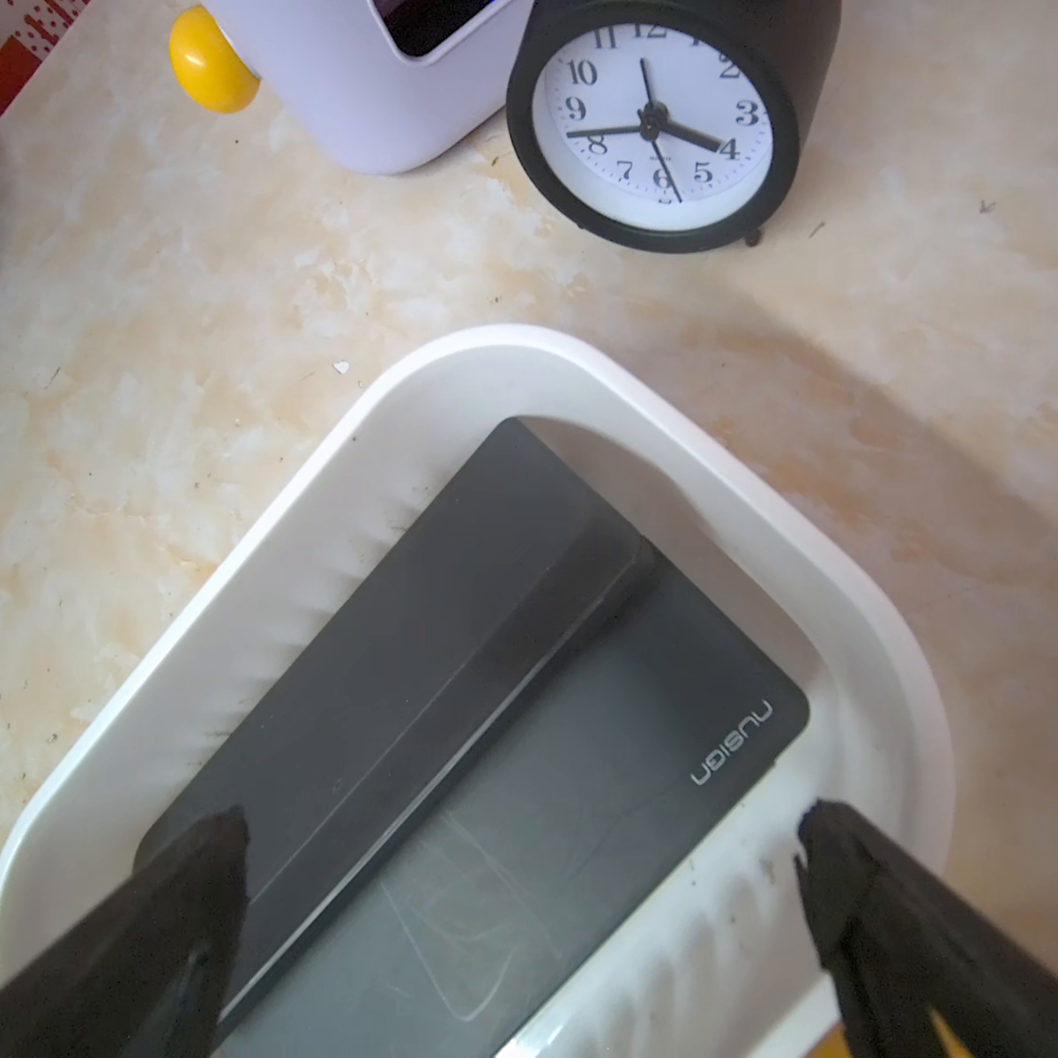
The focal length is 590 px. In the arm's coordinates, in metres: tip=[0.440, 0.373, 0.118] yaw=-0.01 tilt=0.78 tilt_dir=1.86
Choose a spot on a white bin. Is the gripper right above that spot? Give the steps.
White bin: at (726, 935)
Spot straight below the gripper: (595, 795)
Gap right in the image: about 0.031 m
Gap up in the image: about -0.032 m
Image right, in the arm's axes = (cos(yaw), sin(yaw)) = (cos(-0.01), sin(-0.01)) = (1.000, -0.010)
Image up, in the arm's axes = (-sin(yaw), cos(yaw)) = (0.010, 1.000)
Move = gap right * image right + gap up * image up = 0.031 * (1.000, -0.010) + (-0.032) * (0.010, 1.000) = (0.031, -0.032) m
New position = tip + move = (0.440, 0.373) + (0.031, -0.032) = (0.471, 0.341) m
Distance to move = sqrt(0.031^2 + (-0.032)^2) = 0.045 m
Lined up (within 0.02 m)? 0.045 >= 0.02, so no
